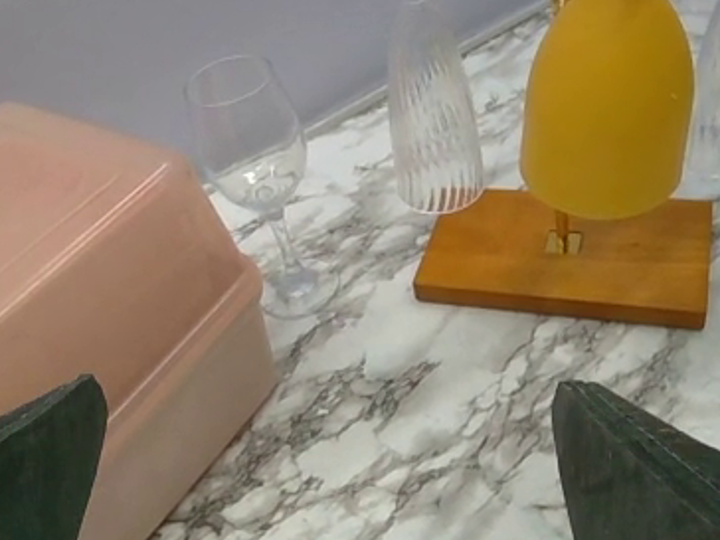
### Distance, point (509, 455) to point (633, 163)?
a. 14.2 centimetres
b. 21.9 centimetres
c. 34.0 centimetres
b

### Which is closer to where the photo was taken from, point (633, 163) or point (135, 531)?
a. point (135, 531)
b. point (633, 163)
b

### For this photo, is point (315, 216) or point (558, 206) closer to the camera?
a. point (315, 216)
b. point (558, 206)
b

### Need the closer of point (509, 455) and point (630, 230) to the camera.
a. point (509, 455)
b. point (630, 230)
a

